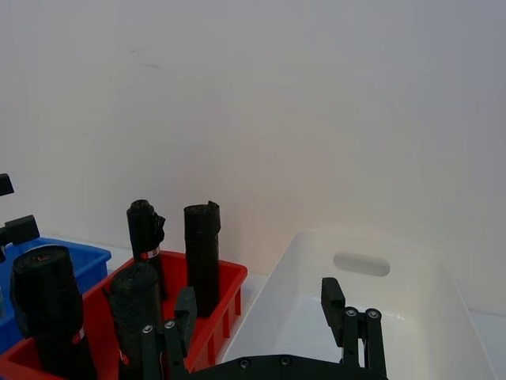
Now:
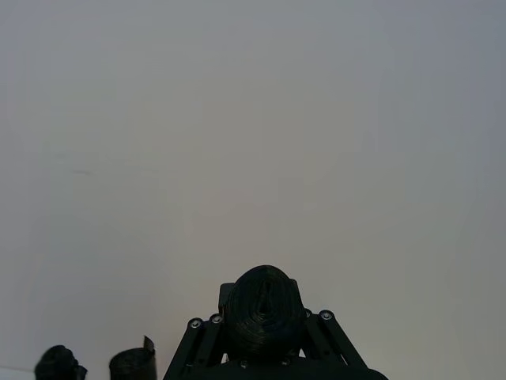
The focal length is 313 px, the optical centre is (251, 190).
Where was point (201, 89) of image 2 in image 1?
out of view
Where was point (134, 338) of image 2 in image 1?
hidden
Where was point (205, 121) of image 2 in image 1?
[264, 12]
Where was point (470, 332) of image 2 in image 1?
[500, 211]
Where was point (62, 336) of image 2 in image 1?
hidden
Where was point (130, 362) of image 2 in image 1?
[200, 209]
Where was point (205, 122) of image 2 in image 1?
[264, 13]
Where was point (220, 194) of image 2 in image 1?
[275, 82]
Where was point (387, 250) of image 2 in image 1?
[427, 133]
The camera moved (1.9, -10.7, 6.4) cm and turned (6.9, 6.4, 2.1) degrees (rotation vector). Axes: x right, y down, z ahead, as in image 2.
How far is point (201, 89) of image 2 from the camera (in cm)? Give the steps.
Match in image 1: out of view, so can't triangulate
Depth by eye ≈ 39.0 cm
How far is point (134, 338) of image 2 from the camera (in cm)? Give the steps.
Match in image 1: hidden, so can't triangulate
Depth by eye ≈ 48.2 cm
